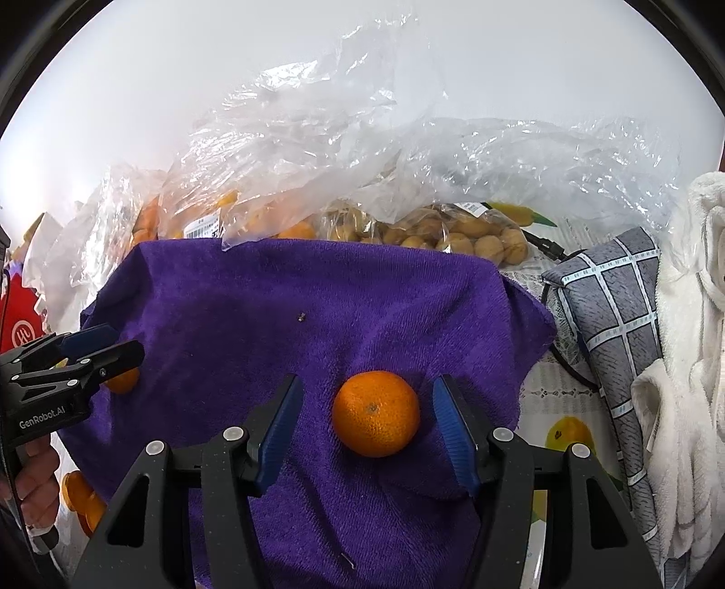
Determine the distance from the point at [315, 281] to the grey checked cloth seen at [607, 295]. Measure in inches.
7.5

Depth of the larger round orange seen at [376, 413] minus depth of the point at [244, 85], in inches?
-2.4

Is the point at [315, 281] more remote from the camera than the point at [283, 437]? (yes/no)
yes

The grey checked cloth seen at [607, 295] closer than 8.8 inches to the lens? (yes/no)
yes

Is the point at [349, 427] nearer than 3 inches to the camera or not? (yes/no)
no

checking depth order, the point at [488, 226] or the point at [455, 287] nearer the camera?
point at [455, 287]

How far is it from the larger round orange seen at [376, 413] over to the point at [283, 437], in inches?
1.7

